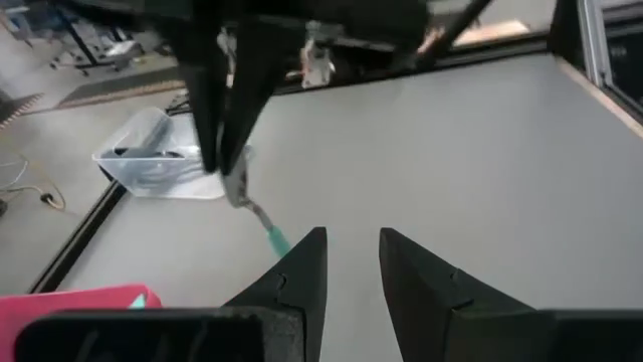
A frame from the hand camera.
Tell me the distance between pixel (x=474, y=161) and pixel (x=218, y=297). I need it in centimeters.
Around 34.0 cm, point to point.
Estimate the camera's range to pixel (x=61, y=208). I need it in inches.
Maybe 84.4 in.
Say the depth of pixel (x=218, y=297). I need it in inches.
It's roughly 13.5 in from the lens.
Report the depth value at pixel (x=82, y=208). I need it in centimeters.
About 209.7 cm from the camera.
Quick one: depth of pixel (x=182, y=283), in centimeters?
It's roughly 36.7 cm from the lens.
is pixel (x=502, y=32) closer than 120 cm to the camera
yes
